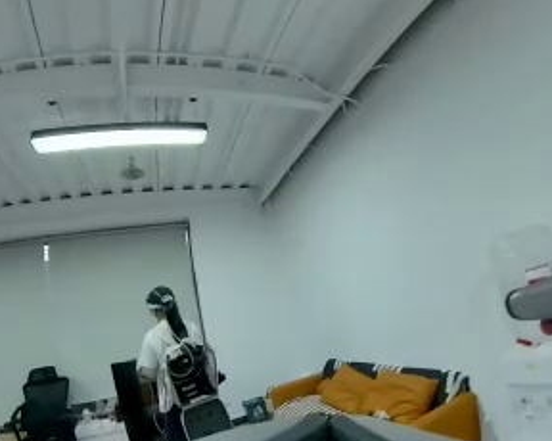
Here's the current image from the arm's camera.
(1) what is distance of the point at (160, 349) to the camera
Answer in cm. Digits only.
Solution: 187.9
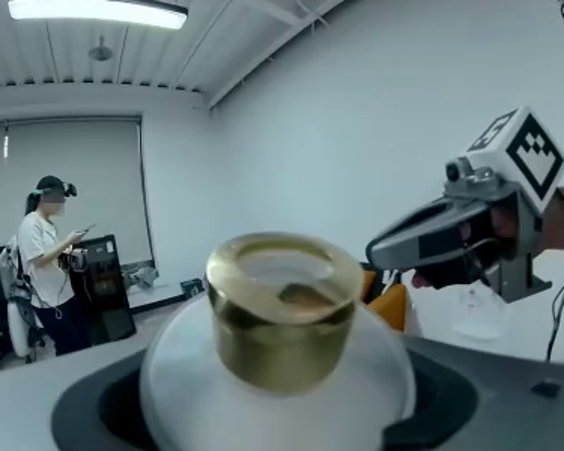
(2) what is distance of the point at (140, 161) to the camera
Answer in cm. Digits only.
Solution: 284.5
